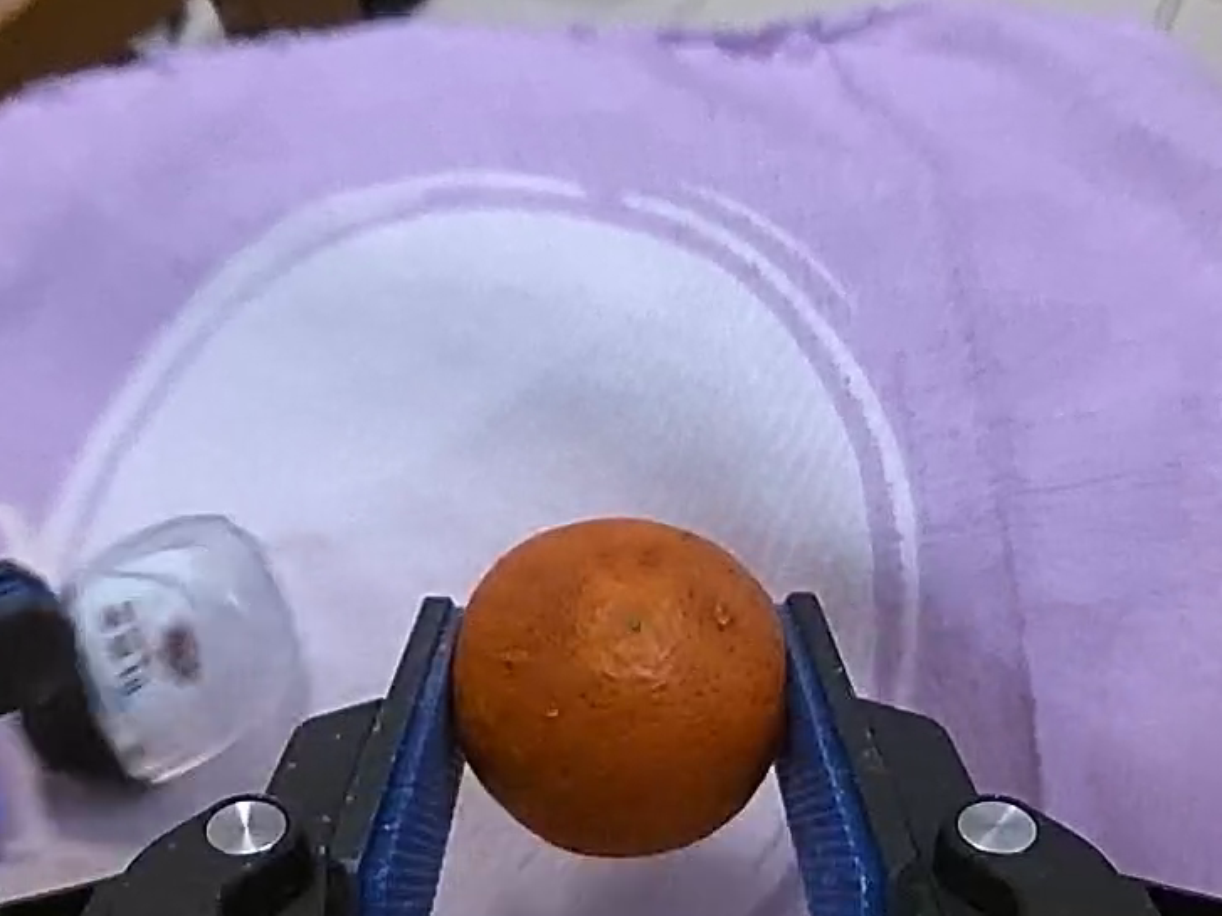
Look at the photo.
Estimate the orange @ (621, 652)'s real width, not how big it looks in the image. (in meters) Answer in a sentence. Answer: The orange @ (621, 652) is roughly 0.033 m across.
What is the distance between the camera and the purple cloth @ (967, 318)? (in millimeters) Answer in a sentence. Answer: From the viewpoint of this photo, the purple cloth @ (967, 318) is 153 mm away.
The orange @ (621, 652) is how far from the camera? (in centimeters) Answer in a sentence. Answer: From the viewpoint of this photo, the orange @ (621, 652) is 9.5 cm away.
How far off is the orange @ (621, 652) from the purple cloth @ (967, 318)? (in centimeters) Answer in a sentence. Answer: distance from the purple cloth @ (967, 318) to the orange @ (621, 652) is roughly 8.6 cm
